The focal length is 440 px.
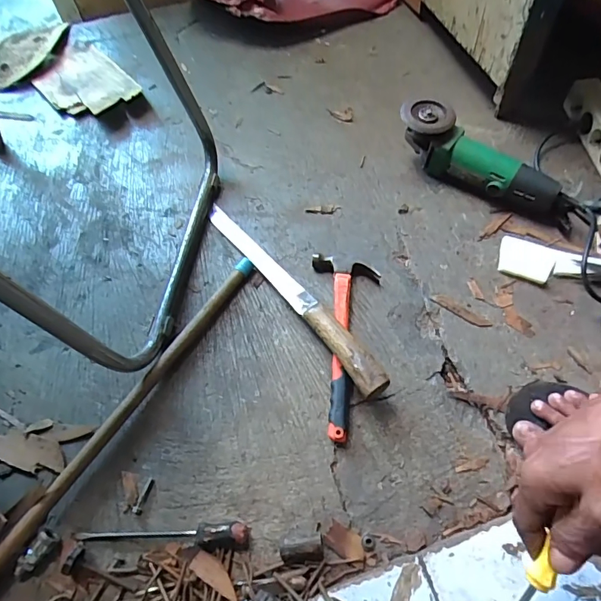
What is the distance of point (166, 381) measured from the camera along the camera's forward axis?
0.58 metres

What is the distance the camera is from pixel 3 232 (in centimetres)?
70.3

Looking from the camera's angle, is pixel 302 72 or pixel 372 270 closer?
pixel 372 270

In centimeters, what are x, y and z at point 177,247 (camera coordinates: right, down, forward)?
(-19.0, -8.2, 68.1)

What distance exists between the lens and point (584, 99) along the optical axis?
2.561 feet

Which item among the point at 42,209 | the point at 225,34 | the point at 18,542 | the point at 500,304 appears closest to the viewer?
the point at 18,542

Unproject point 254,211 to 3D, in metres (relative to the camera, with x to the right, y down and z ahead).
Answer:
(-0.073, -0.143, 0.707)

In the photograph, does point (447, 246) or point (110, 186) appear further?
point (110, 186)

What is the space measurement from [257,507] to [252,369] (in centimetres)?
16.7

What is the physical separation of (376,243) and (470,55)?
44.5 centimetres

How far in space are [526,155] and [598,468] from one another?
649mm

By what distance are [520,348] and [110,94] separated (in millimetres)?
821

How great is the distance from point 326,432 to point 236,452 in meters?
0.11

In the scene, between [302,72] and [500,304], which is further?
[302,72]

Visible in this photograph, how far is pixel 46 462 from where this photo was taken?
0.53 m

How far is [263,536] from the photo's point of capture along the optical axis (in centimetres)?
49.2

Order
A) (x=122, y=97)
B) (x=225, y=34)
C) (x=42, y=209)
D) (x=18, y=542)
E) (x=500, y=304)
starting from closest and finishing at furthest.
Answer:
(x=18, y=542) → (x=500, y=304) → (x=42, y=209) → (x=122, y=97) → (x=225, y=34)

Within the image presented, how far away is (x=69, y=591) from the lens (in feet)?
1.54

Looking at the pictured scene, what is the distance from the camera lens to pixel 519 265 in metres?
0.64

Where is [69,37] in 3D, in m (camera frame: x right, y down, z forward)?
(-0.490, -0.558, 0.937)

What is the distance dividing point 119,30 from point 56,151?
13.86 inches

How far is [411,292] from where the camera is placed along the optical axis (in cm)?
63.4

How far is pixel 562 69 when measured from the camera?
76.7 centimetres
